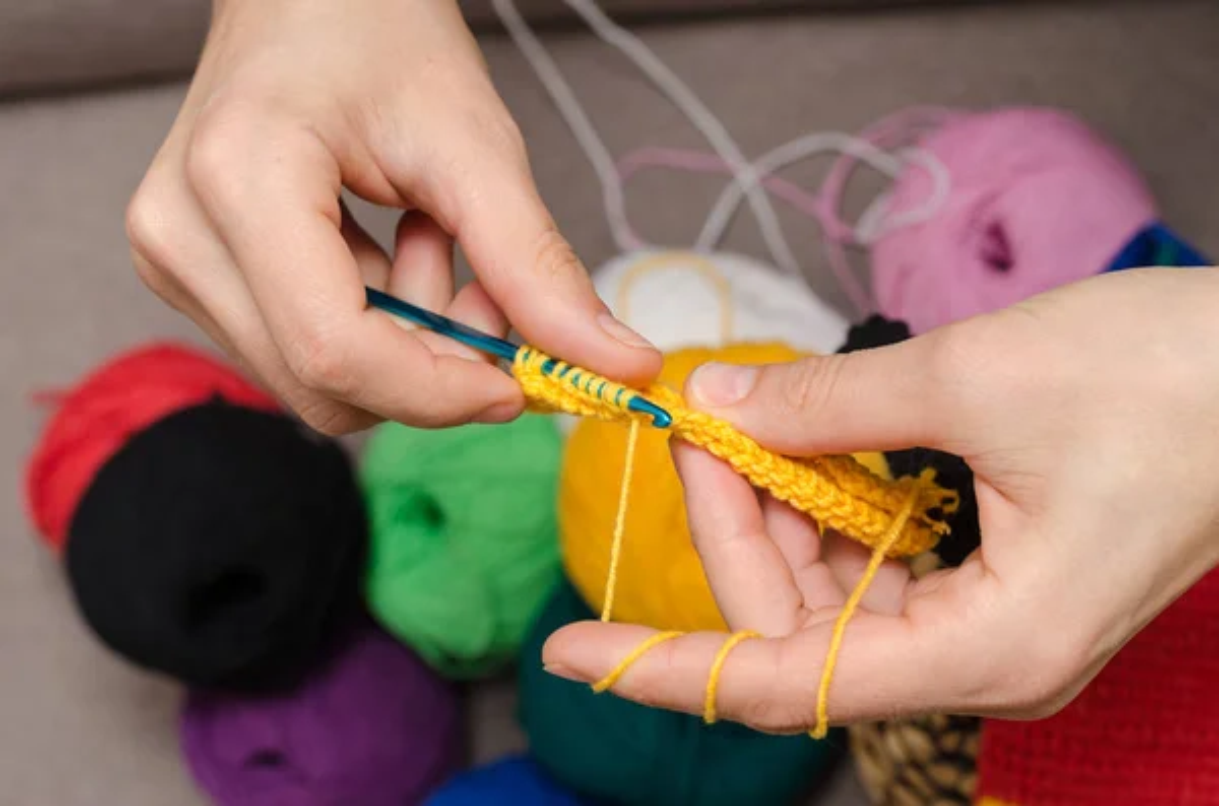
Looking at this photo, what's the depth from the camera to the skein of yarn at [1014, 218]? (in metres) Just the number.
0.547
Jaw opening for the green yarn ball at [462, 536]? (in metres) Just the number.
0.080
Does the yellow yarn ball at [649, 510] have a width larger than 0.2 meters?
No
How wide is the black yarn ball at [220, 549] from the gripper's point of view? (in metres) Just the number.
0.091
